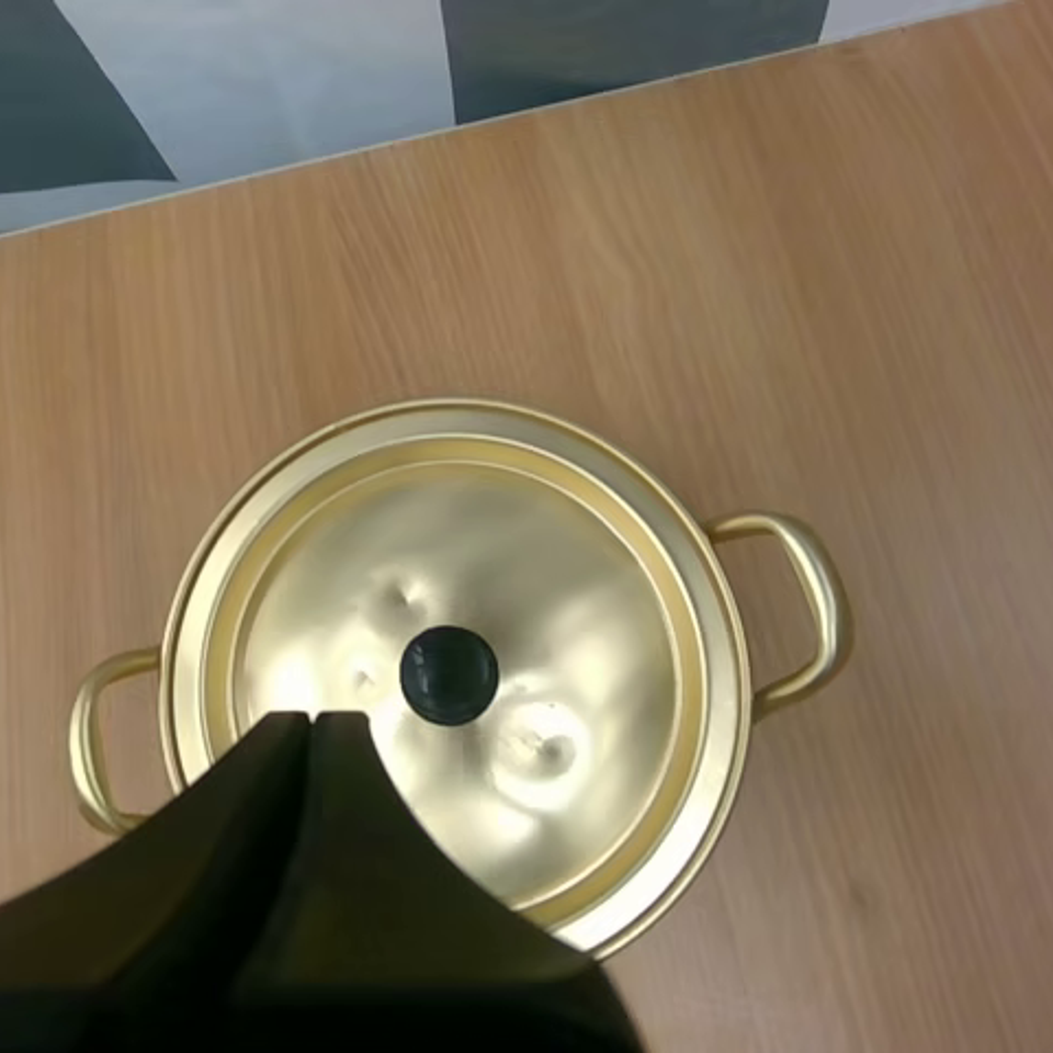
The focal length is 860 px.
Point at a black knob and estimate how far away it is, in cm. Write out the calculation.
Pixel: (453, 674)
Endpoints: (449, 626), (449, 727)
Size in the image = 727 − 626 = 101 px
Real size ≈ 2.6 cm
Distance = focal length × real size ÷ size in the image = 860 × 2.6 ÷ 101 = 22.1 cm
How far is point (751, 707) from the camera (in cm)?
23.7
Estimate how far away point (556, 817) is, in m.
0.241
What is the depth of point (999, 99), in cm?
34.8
